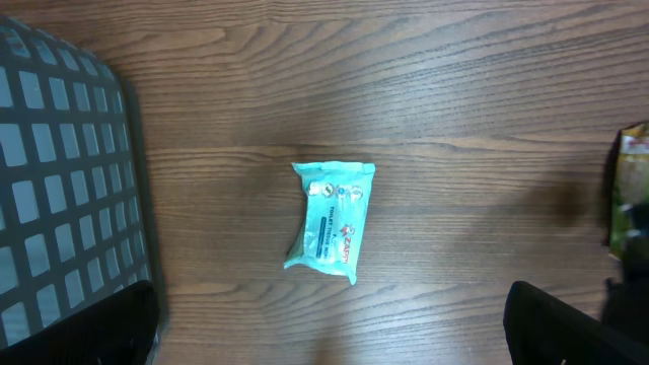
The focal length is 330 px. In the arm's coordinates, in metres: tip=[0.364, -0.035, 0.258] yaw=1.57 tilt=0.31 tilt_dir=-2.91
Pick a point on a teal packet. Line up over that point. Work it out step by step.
Teal packet: pixel (337, 181)
Spot straight below the gripper: (343, 178)
Offset right in the picture ≈ -0.006 m
Offset up in the picture ≈ -0.004 m
Picture right, in the arm's axes = (cos(yaw), sin(yaw)) = (cos(1.57), sin(1.57)) = (0.001, 1.000)
Picture up, in the arm's axes = (-sin(yaw), cos(yaw)) = (-1.000, 0.001)
Move = offset right × picture right + offset up × picture up = -0.006 × (0.001, 1.000) + (-0.004) × (-1.000, 0.001) = (0.004, -0.006) m
New position = tip + move = (0.364, -0.035) + (0.004, -0.006) = (0.368, -0.041) m
Length of the move = √(0.004² + (-0.006)²) = 0.007 m
Lined up to begin with (within 0.02 m)? 0.007 < 0.02, so yes
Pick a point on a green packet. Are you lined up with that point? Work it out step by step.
Green packet: pixel (630, 209)
Spot straight below the gripper: (343, 178)
Offset right in the picture ≈ 0.286 m
Offset up in the picture ≈ -0.024 m
Picture right, in the arm's axes = (cos(yaw), sin(yaw)) = (cos(1.57), sin(1.57)) = (0.001, 1.000)
Picture up, in the arm's axes = (-sin(yaw), cos(yaw)) = (-1.000, 0.001)
Move = offset right × picture right + offset up × picture up = 0.286 × (0.001, 1.000) + (-0.024) × (-1.000, 0.001) = (0.024, 0.286) m
New position = tip + move = (0.364, -0.035) + (0.024, 0.286) = (0.388, 0.251) m
Length of the move = √(0.024² + 0.286²) = 0.287 m
Lined up (within 0.02 m)? 0.287 ≥ 0.02, so no
